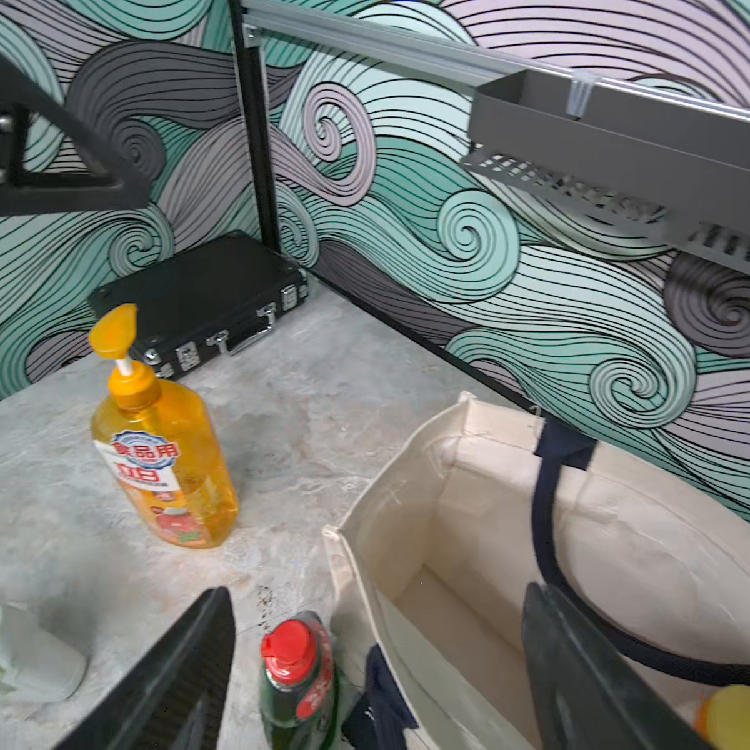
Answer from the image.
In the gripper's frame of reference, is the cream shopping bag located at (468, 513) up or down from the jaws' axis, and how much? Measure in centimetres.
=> 18 cm down
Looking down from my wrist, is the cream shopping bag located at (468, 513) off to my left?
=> Nope
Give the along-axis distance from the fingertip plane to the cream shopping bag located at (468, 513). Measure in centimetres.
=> Around 22 cm
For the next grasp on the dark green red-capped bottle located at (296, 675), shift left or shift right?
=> Left
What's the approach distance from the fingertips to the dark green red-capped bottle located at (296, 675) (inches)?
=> Around 3 in
